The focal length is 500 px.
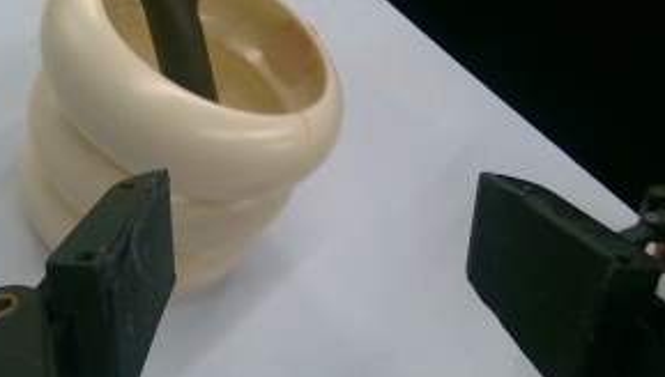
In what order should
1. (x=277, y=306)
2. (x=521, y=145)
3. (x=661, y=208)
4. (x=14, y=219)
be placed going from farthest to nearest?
(x=521, y=145), (x=661, y=208), (x=277, y=306), (x=14, y=219)

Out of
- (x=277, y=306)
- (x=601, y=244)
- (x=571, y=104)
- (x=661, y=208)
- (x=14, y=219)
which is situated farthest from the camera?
(x=571, y=104)

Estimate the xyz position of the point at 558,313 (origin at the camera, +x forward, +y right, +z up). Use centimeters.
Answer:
(8.5, 3.6, -2.0)

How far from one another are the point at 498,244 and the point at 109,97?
10.3 centimetres

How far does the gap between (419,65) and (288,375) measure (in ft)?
1.110

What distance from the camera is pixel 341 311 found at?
248 mm

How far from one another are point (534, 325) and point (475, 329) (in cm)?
21.5

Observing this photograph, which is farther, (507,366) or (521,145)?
(521,145)

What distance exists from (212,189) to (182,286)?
6.5cm

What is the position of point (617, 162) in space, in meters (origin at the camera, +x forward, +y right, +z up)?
(0.885, 0.467, 0.043)

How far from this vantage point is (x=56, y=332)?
6.3 centimetres

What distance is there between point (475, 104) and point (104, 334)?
454mm

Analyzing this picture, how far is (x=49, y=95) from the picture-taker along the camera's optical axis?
0.494ft

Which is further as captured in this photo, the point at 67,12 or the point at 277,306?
the point at 277,306

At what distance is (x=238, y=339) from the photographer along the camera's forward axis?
0.207 meters

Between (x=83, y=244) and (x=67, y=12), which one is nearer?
(x=83, y=244)

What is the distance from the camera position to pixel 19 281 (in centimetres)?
17.2

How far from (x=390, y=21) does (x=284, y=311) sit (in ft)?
1.163

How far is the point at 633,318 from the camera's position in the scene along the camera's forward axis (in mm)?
77

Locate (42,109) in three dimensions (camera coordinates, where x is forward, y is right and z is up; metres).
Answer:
(0.152, -0.094, 0.026)

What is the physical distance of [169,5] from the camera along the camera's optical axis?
0.161 m

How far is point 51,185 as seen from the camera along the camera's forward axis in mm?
166

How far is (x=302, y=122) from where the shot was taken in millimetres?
153
